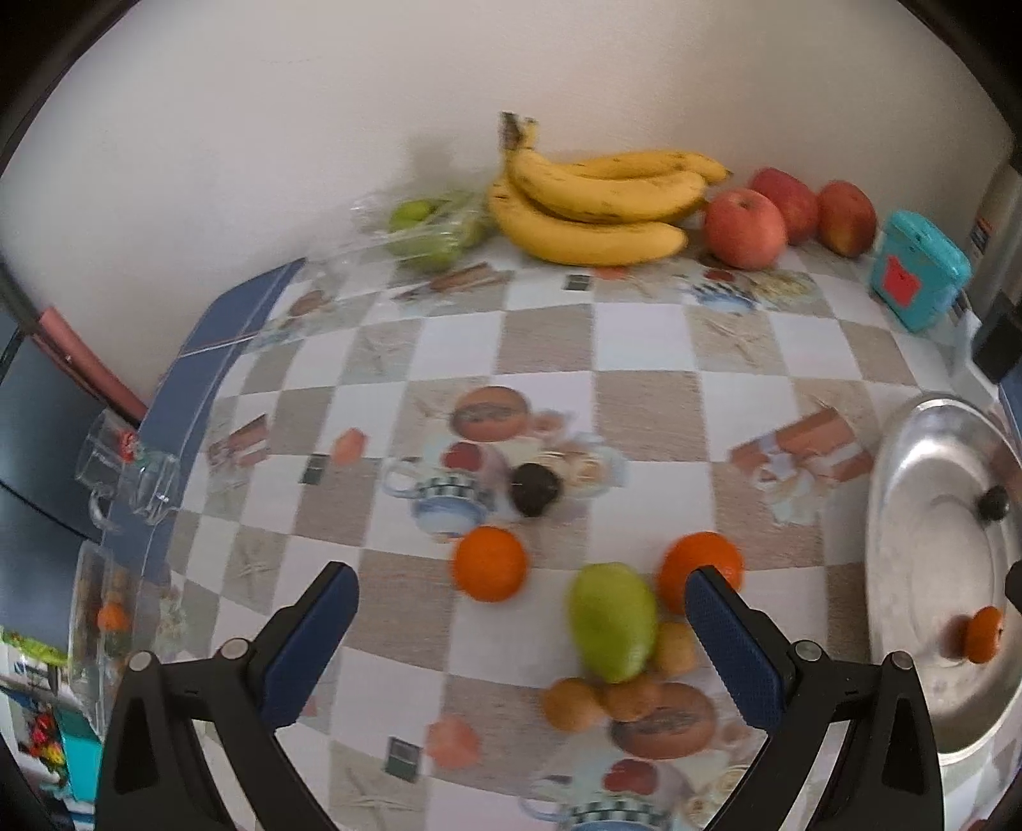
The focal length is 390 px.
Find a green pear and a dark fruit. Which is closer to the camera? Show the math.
Green pear: pixel (614, 621), depth ≈ 14.1 cm
Dark fruit: pixel (535, 489), depth ≈ 19.5 cm
Comparison: 14.1 < 19.5
Answer: green pear
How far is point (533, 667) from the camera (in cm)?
16.9
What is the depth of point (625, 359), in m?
0.238
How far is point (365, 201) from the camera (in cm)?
36.9
